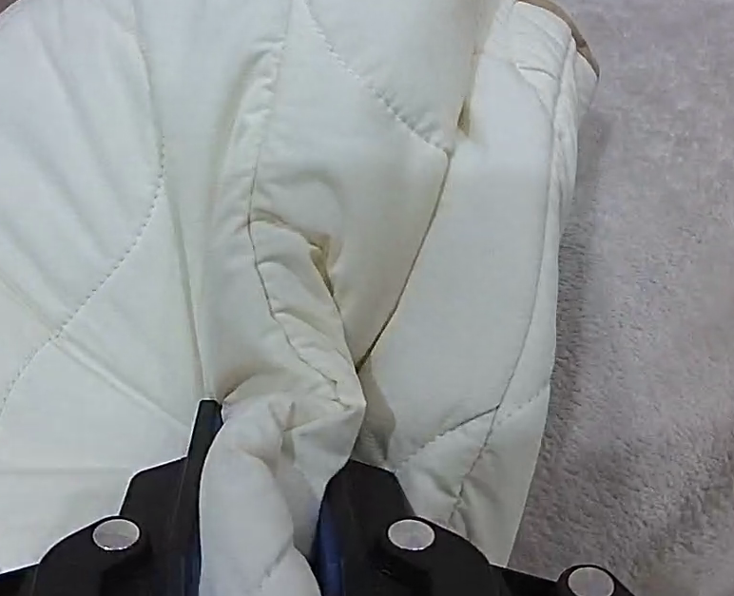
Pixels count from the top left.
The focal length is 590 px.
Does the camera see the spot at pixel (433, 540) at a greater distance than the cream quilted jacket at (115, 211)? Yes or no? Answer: No.
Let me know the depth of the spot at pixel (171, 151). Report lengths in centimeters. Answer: Around 12.5 cm.
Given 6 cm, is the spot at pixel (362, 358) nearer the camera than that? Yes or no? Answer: No.
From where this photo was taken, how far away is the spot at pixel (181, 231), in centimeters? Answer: Around 12.4 cm.
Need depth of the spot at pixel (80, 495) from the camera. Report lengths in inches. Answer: Around 4.3 in.
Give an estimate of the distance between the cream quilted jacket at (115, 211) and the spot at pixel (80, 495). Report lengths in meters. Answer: Around 0.066 m.
